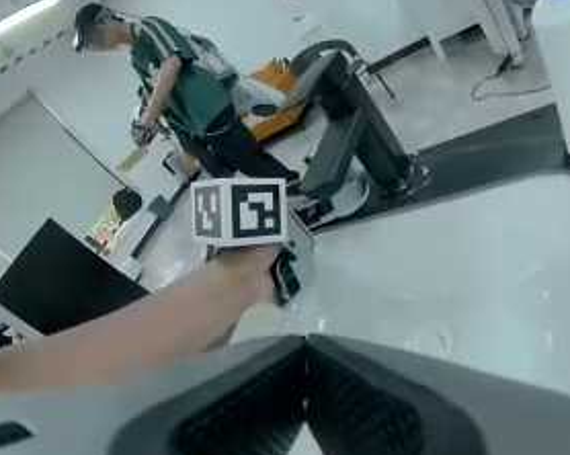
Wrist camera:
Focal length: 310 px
1. Report the depth value at the spot at pixel (x=361, y=3). Roughly is fine.
The camera is 7 feet from the spot at pixel (x=361, y=3).
2. Now find how far the spot at pixel (x=253, y=64) is from the spot at pixel (x=68, y=173). Roughly is fine.
roughly 9 feet
3. Which one is less deep in the scene, the spot at pixel (x=97, y=195) or the spot at pixel (x=85, y=263)?
The spot at pixel (x=85, y=263), I think.
4. Where along the depth axis is the spot at pixel (x=68, y=173), counting from the camera? Roughly is fine.
Approximately 12 feet.
5. quick check: the spot at pixel (x=564, y=142) or the spot at pixel (x=74, y=226) closer to cam?
That's the spot at pixel (x=564, y=142).
6. Compute the depth of the spot at pixel (x=253, y=64) in camera coordinates. Roughly is fine.
It's about 10 feet away.
